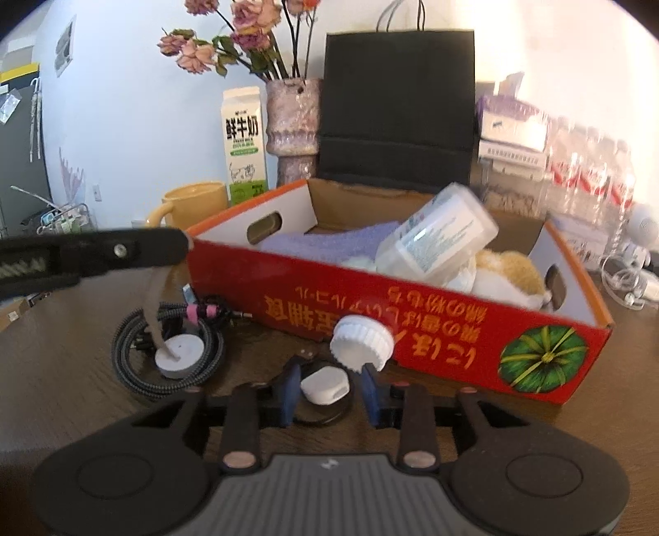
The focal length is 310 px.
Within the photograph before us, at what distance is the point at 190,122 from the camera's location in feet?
2.356

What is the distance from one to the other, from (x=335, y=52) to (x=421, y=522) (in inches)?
22.48

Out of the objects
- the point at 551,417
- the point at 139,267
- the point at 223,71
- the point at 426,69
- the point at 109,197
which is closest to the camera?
the point at 139,267

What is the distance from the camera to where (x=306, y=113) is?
0.471 metres

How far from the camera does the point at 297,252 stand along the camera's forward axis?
0.277m

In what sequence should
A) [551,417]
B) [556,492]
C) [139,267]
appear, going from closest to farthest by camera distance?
[556,492]
[139,267]
[551,417]

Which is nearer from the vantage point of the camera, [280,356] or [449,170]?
[280,356]

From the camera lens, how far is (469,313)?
163mm

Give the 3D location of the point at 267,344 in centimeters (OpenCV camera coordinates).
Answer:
(-4.9, 3.6, 23.1)

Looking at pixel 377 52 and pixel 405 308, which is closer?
pixel 405 308

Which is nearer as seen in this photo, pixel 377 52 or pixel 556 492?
pixel 556 492

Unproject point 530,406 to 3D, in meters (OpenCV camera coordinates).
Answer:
(0.138, 0.075, 0.170)

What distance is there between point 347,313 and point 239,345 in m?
0.090

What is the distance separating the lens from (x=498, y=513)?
36mm

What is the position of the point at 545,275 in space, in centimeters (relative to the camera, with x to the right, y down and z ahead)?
(22.5, -2.4, 26.4)

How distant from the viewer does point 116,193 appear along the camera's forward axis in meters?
1.067

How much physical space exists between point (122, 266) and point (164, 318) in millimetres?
121

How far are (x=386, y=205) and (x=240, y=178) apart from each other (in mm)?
300

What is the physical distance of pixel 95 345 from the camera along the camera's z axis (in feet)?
0.726

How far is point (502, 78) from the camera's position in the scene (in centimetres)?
37.3

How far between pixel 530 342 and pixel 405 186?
370 millimetres

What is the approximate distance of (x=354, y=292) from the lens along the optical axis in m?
0.190

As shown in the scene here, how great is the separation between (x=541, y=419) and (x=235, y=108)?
1.978 ft
